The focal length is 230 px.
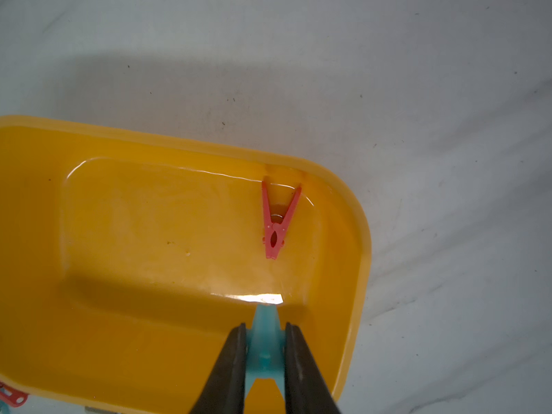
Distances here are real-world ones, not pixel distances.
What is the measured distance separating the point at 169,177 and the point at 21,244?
4.56 inches

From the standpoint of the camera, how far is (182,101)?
180 millimetres

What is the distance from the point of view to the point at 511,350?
0.670 feet

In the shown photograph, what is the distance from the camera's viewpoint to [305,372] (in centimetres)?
6.9

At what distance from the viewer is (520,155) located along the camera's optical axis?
0.181 meters

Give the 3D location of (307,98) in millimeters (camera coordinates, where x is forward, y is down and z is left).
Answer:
(178, -77, -24)

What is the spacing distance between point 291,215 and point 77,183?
17.9 centimetres

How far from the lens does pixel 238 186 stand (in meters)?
0.186

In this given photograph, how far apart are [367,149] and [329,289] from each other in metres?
0.104

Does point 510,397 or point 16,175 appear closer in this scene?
point 16,175

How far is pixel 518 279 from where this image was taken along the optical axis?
7.67 inches

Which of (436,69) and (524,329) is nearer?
(436,69)

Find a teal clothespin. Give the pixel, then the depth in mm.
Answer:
(266, 315), 91 mm

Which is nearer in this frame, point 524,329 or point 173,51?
point 173,51

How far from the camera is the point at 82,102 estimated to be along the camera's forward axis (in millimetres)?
182

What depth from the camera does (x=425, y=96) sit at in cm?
17.6

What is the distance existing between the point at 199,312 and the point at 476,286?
234mm

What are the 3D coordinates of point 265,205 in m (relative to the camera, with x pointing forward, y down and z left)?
(0.180, -0.001, 0.009)

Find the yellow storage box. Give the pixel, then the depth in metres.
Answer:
[14, 251], 0.162 metres
